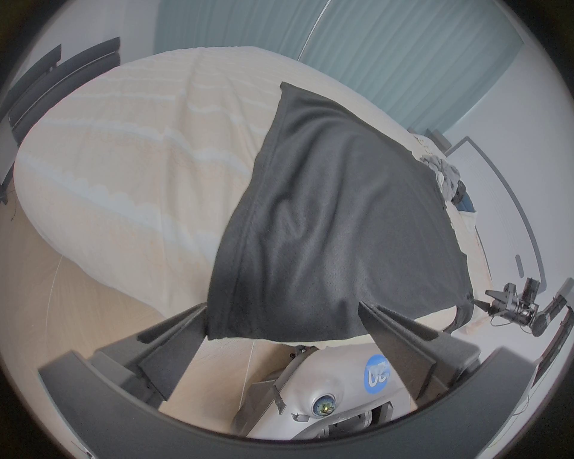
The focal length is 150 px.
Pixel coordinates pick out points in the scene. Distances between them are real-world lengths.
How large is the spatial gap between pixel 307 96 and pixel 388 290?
37.1 cm

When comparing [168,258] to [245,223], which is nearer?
[168,258]

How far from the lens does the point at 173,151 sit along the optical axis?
0.107m

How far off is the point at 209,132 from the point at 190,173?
0.198ft

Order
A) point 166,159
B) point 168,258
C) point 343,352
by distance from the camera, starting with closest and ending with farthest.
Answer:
point 168,258
point 166,159
point 343,352

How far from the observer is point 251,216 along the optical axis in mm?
112

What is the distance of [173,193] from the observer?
3.72 inches

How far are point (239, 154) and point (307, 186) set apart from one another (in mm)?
73

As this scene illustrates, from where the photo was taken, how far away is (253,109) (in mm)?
181

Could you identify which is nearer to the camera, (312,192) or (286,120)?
(312,192)

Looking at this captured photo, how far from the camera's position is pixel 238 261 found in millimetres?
98

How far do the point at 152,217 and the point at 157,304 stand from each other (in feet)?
0.199

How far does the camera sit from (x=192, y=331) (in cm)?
6.3

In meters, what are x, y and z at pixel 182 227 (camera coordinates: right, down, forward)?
(-0.067, -0.001, 0.089)

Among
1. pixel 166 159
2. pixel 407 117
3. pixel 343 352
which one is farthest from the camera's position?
pixel 407 117

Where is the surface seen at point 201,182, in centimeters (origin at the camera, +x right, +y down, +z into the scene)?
(-6.5, -3.6, 10.7)

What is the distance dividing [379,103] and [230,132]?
1.792 meters

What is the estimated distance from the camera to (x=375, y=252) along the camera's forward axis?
16.1 centimetres

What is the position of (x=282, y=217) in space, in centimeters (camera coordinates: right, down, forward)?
(-0.3, -1.1, 12.8)

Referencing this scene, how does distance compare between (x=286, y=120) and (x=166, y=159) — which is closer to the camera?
(x=166, y=159)

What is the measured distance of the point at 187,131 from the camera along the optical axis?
0.123 m

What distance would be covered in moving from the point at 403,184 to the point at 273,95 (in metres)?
0.308

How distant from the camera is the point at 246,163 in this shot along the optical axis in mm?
132
